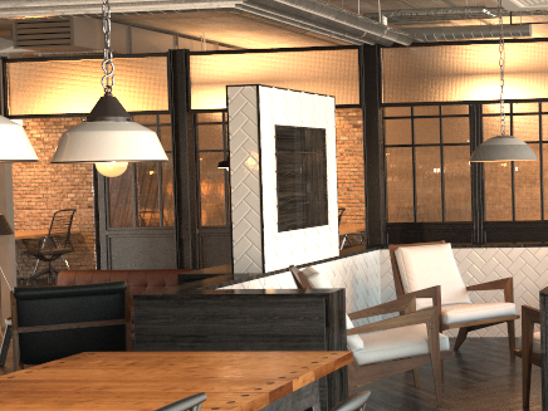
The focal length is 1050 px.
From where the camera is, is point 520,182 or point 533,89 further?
point 520,182

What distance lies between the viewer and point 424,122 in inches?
443

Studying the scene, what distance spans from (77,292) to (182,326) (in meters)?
1.57

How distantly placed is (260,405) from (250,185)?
13.4ft

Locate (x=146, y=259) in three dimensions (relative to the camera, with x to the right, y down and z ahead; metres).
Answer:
(-1.32, 0.60, 12.66)

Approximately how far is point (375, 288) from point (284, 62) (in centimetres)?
259

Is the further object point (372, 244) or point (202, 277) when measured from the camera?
point (372, 244)

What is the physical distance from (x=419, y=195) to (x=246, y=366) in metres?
7.38

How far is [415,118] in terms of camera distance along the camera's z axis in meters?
11.3

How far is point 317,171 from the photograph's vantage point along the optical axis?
8387 millimetres

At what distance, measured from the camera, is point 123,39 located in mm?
11651

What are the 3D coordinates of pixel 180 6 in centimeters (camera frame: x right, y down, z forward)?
(-64, -145, 822)

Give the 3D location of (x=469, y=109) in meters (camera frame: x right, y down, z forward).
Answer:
(1.99, -1.01, 11.02)

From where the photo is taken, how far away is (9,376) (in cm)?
431

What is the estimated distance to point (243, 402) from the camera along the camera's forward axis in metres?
3.49

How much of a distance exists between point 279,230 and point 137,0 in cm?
183

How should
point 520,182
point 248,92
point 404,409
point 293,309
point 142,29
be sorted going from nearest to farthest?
point 293,309 < point 404,409 < point 248,92 < point 520,182 < point 142,29

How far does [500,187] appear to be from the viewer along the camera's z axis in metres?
10.9

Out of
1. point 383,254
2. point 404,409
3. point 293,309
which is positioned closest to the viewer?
point 293,309

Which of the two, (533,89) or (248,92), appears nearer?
(248,92)

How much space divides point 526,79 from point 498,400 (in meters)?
4.01

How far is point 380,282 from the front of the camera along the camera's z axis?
9.59 metres

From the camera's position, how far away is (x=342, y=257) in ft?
28.9
